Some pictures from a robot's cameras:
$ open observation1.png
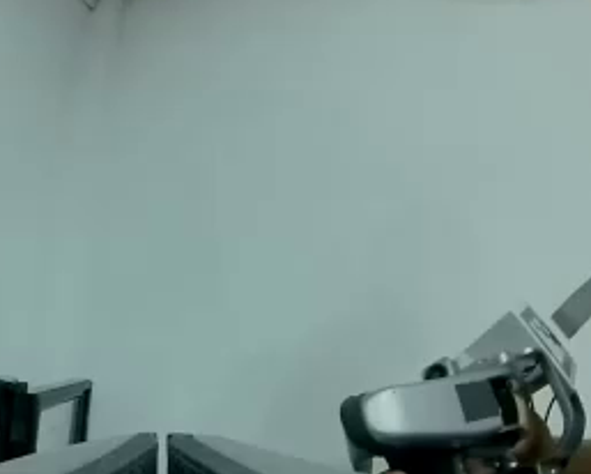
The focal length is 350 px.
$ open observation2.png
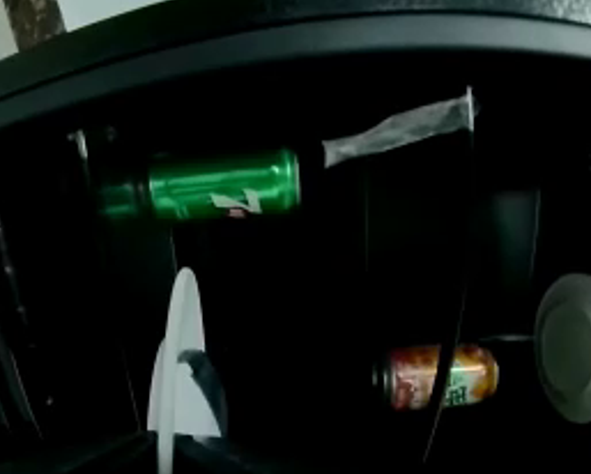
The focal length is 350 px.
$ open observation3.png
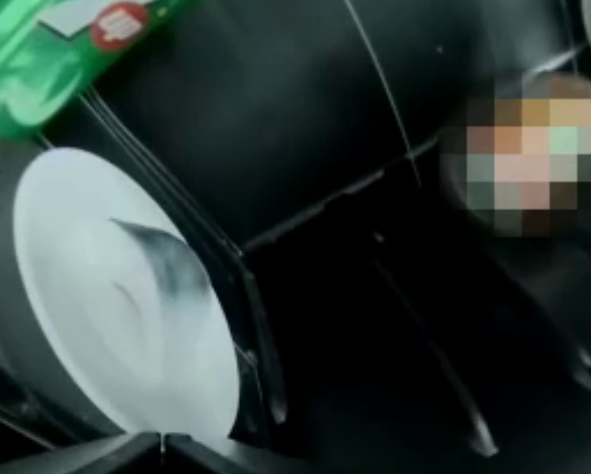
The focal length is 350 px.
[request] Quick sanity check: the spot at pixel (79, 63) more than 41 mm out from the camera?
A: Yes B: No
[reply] A
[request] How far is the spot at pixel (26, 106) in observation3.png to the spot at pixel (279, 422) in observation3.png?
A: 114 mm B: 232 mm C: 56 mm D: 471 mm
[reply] B
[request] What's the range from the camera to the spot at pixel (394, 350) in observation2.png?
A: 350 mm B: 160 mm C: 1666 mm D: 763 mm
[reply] A
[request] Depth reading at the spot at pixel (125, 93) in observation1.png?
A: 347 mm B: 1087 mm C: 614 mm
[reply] B
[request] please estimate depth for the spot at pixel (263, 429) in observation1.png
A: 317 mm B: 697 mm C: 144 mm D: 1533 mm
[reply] B
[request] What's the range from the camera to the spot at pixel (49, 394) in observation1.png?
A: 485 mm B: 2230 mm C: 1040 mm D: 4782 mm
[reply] A
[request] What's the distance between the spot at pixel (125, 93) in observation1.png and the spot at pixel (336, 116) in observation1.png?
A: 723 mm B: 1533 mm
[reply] A
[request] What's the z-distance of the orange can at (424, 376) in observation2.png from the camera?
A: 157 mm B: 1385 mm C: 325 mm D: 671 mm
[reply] C
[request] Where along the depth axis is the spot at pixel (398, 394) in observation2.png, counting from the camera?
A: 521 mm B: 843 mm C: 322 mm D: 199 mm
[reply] C
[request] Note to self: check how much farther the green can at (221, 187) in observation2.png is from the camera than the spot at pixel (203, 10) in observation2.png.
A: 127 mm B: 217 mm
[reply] A
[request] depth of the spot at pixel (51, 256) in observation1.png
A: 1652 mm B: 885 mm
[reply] B
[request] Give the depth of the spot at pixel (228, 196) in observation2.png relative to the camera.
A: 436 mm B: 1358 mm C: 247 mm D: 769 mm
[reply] C
